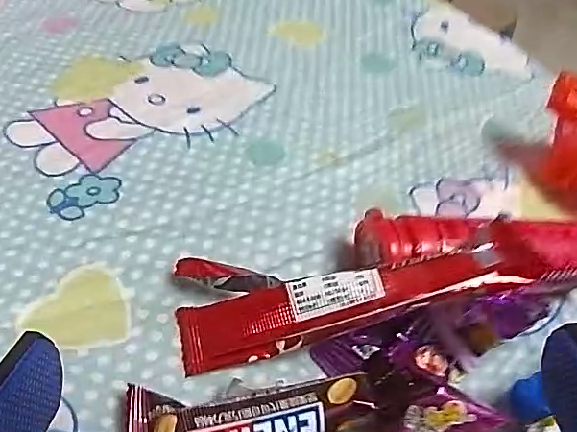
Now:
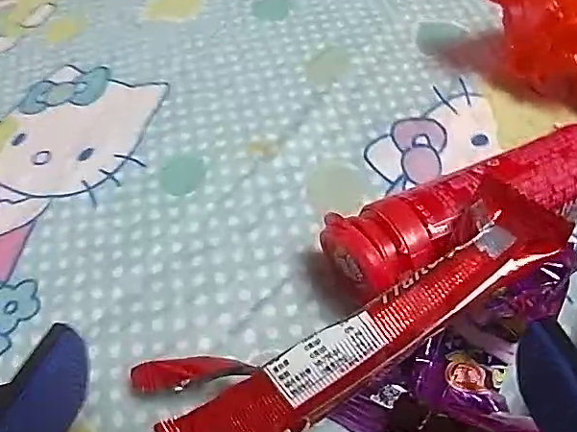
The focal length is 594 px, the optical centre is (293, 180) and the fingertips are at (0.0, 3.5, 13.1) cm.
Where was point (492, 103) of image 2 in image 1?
[524, 193]
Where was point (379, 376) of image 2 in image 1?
[365, 329]
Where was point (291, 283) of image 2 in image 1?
[320, 256]
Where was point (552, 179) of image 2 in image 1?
[547, 246]
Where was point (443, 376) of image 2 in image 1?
[413, 354]
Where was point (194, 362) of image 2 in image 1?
[232, 268]
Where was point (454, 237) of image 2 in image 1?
[459, 251]
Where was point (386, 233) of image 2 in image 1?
[409, 236]
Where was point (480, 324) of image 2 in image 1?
[455, 326]
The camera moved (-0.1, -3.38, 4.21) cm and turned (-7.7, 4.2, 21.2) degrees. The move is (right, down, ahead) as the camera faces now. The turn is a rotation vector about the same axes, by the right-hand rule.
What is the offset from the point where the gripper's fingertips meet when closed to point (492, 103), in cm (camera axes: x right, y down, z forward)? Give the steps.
Same point in image 1: (524, 193)
Lens distortion: noticeable, but triangulation still works here
Without the rotation = (524, 193) rotated by (7.7, -4.2, -21.2) degrees = (454, 39)
Parallax in y = 39 - 103 = -64 px
Pixels from centre = 39 - 180 = -141 px
Depth = (focal length · move down - pixels from centre · move ahead) / parallax = (594 · (-3.38) - (-141) · 4.21) / (-64) = (-2007.72 - (-593.61)) / (-64) = -1414.11 / (-64) = 22.1 cm
Right of the camera ≈ 7.8 cm
Down from the camera ≈ -3.0 cm
Offset = (right, down, depth) - fingertips = (7.8, -3.0, 22.1) - (0.0, 3.5, 13.1) = (7.8, -6.5, 9.0) cm
Between the fingers? no
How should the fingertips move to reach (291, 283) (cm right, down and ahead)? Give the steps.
Same point in image 1: (320, 256)
Lens distortion: small
Without the rotation = (320, 256) rotated by (7.7, -4.2, -21.2) degrees = (288, 171)
Parallax in y = 171 - 283 = -112 px
Pixels from centre = 171 - 180 = -9 px
Depth = (focal length · move down - pixels from centre · move ahead) / parallax = (594 · (-3.38) - (-9) · 4.21) / (-112) = (-2007.72 - (-37.89)) / (-112) = -1969.83 / (-112) = 17.6 cm
Right of the camera = (x - centre x) · depth / focal length = (291 - 293) · 17.6 / 594 = -0.1 cm
Down from the camera = (y - centre y) · depth / focal length = (283 - 180) · 17.6 / 594 = 3.1 cm
Offset = (right, down, depth) - fingertips = (-0.1, 3.1, 17.6) - (0.0, 3.5, 13.1) = (-0.1, -0.4, 4.5) cm
Between the fingers? no
